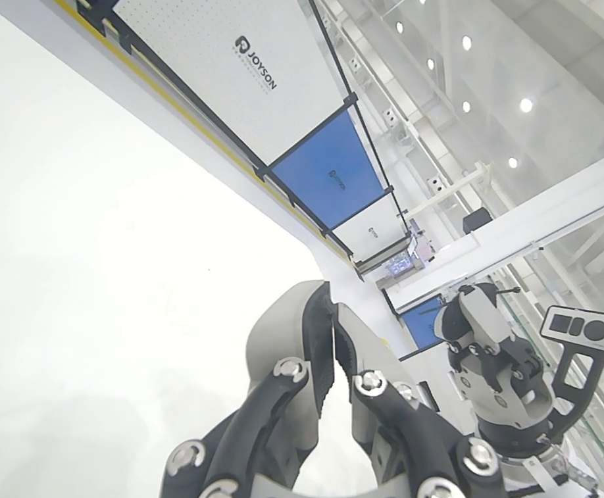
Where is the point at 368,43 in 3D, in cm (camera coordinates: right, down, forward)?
(105.2, -306.9, 487.8)

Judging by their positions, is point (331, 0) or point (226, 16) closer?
point (226, 16)

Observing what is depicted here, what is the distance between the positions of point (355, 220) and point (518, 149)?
2.56 m

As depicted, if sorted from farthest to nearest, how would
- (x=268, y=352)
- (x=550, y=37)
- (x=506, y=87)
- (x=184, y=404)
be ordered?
(x=506, y=87) > (x=550, y=37) > (x=184, y=404) > (x=268, y=352)

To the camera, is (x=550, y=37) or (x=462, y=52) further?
(x=462, y=52)

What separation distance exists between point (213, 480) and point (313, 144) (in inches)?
83.92

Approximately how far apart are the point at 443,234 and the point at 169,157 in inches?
169.04

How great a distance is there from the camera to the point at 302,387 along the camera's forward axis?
8.5 cm

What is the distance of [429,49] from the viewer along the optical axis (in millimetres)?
4572

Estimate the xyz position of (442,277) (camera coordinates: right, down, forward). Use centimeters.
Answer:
(147.6, 31.3, 290.9)

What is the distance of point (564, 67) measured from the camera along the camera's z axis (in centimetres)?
284.1

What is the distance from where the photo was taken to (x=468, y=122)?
14.256ft

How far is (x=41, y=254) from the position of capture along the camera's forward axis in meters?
0.21

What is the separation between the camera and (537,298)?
145.53 inches

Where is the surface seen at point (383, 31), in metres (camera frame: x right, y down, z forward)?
(1.310, -3.300, 4.946)

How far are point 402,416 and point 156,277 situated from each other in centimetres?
26.4

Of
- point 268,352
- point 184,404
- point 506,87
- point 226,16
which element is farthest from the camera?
point 506,87

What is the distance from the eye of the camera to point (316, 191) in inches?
94.51

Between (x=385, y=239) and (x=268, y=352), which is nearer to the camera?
(x=268, y=352)

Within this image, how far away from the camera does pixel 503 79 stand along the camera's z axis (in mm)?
3500

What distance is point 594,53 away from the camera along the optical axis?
256.8 cm

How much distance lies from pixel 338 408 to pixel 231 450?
17.00 inches

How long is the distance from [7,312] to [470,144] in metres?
5.24
